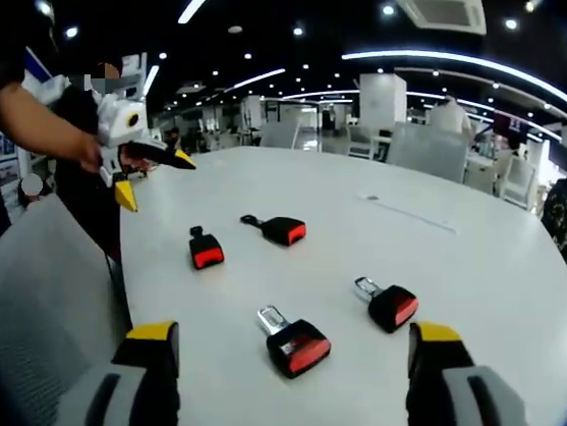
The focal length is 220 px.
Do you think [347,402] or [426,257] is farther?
[426,257]

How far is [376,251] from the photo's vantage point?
1.122 feet

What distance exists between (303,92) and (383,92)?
8.760ft

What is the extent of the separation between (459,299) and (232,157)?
54.41 inches

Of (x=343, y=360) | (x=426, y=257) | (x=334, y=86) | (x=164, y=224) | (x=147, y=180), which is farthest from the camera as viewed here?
(x=334, y=86)

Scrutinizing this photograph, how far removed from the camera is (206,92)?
563.1 centimetres

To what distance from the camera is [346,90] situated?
550.3 centimetres

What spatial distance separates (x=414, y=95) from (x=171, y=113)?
23.860 feet

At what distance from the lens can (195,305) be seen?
0.24m

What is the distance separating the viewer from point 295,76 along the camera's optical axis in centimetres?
531.3

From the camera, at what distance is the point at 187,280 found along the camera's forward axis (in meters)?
0.29

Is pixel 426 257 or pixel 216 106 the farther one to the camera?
pixel 216 106

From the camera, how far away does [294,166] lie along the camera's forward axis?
974mm

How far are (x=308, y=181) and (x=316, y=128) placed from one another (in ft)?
19.20

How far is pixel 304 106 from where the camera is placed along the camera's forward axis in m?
6.05

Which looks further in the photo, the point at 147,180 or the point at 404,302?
the point at 147,180

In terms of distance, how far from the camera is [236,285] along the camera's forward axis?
0.28m

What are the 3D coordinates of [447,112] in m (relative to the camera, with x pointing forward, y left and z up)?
(1.517, -1.631, 1.054)

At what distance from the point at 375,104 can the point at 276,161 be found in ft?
15.09

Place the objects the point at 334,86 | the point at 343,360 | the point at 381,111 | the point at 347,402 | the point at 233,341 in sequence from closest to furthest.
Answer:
the point at 347,402
the point at 343,360
the point at 233,341
the point at 381,111
the point at 334,86

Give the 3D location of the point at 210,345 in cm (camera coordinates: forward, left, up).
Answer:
(18.8, 7.9, -14.0)

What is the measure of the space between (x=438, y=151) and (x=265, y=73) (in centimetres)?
564.5

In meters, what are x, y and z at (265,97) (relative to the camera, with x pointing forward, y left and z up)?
(6.066, 0.571, 3.651)
